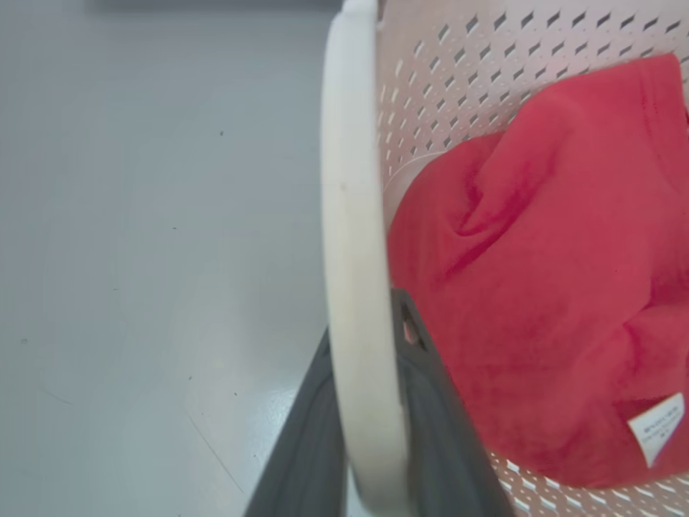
> Find the distance between the surface at <200, 257> and the camera. Roughly is fine. Write numbers in words.
Two hundred thirty-six millimetres.
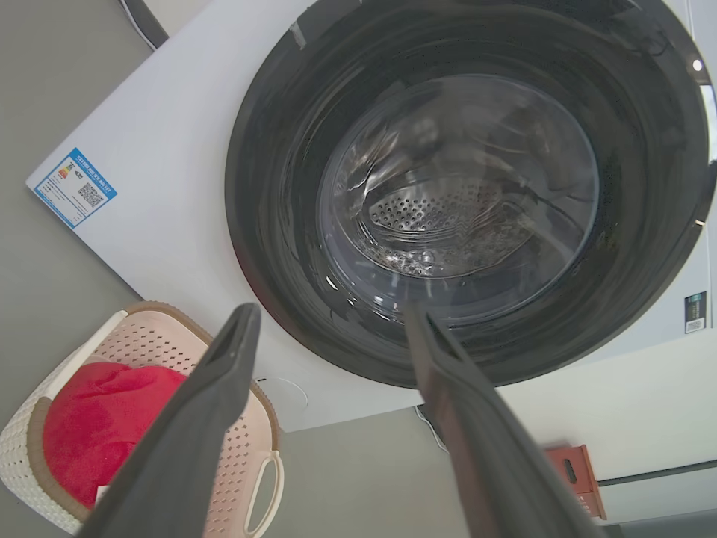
> Find the distance between the surface at <692, 228> and the camera. Roughly is fine. Write numbers in words.
Three hundred sixty-six millimetres.
